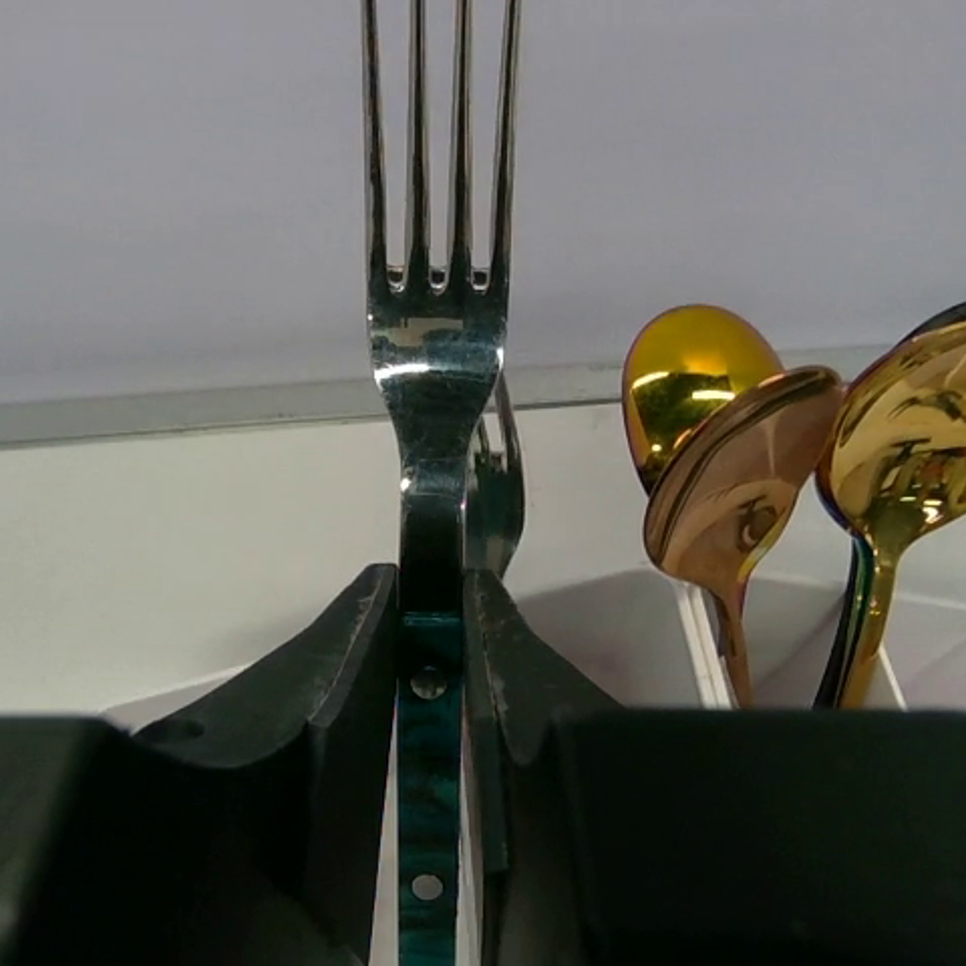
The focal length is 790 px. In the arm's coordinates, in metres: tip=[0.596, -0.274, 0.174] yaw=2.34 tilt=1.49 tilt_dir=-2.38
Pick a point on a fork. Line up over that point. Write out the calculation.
Fork: at (435, 320)
Going straight down, the gripper lands at: (430, 585)
Error right in the picture ~ -0.001 m
Error up in the picture ~ 0.026 m
Picture right, in the arm's axes = (cos(yaw), sin(yaw)) = (cos(2.34), sin(2.34)) = (-0.696, 0.718)
Picture up, in the arm's axes = (-sin(yaw), cos(yaw)) = (-0.718, -0.696)
Move = error right * picture right + error up * picture up = -0.001 * (-0.696, 0.718) + 0.026 * (-0.718, -0.696) = (-0.018, -0.019) m
New position = tip + move = (0.596, -0.274) + (-0.018, -0.019) = (0.578, -0.293) m
Length of the move = sqrt((-0.018)**2 + (-0.019)**2) = 0.026 m
Lined up before moving (within 0.02 m)? 0.026 >= 0.02, so no
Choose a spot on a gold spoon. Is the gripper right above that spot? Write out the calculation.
Gold spoon: at (731, 484)
Going straight down, the gripper lands at: (430, 585)
Error right in the picture ~ 0.049 m
Error up in the picture ~ 0.004 m
Picture right, in the arm's axes = (cos(yaw), sin(yaw)) = (cos(2.34), sin(2.34)) = (-0.696, 0.718)
Picture up, in the arm's axes = (-sin(yaw), cos(yaw)) = (-0.718, -0.696)
Move = error right * picture right + error up * picture up = 0.049 * (-0.696, 0.718) + 0.004 * (-0.718, -0.696) = (-0.037, 0.032) m
New position = tip + move = (0.596, -0.274) + (-0.037, 0.032) = (0.559, -0.242) m
Length of the move = sqrt((-0.037)**2 + 0.032**2) = 0.049 m
Lined up (within 0.02 m)? 0.049 >= 0.02, so no
